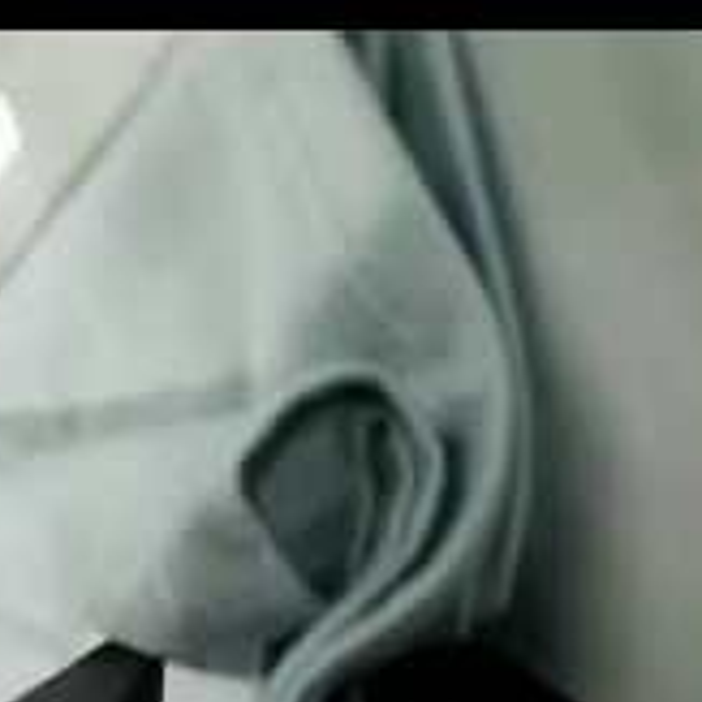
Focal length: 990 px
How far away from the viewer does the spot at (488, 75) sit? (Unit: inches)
Close to 4.7 inches.

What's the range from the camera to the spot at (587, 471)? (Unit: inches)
About 4.9 inches.

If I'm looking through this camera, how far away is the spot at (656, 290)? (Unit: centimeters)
Approximately 11.3 centimeters.

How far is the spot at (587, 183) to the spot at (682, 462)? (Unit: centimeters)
Roughly 3.4 centimeters.

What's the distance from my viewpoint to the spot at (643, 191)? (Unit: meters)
0.111 meters.

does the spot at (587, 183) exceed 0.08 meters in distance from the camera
Yes

